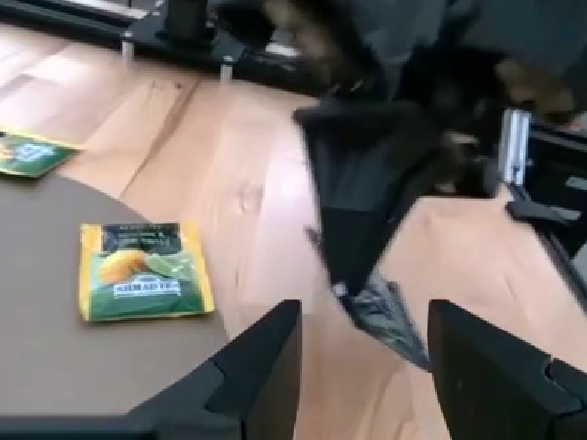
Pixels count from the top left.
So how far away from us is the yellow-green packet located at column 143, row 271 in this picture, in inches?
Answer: 10.1 in or so.
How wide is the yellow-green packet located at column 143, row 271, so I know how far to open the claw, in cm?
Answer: 6.4 cm or so.
